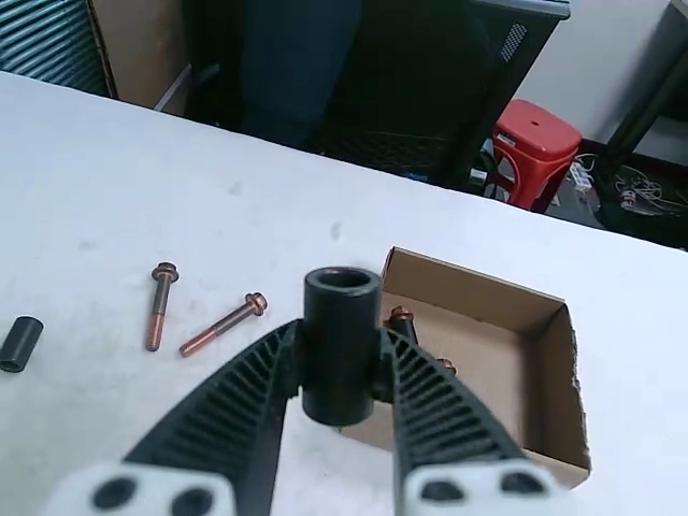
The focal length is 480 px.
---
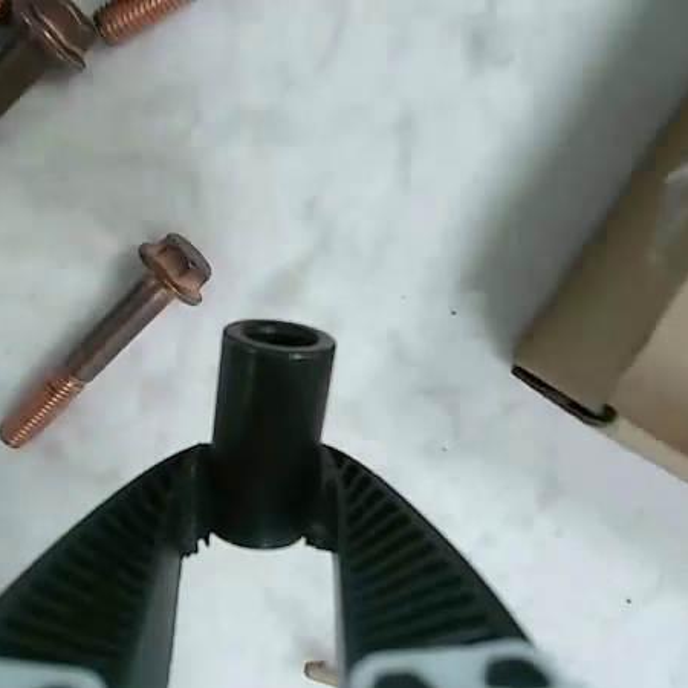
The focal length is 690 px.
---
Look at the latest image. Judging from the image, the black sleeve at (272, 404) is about 0.04m long.
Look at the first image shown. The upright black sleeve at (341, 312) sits 0.12m from the camera.
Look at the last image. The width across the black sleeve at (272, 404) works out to 0.02m.
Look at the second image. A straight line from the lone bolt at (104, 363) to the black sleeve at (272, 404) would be 0.08m long.
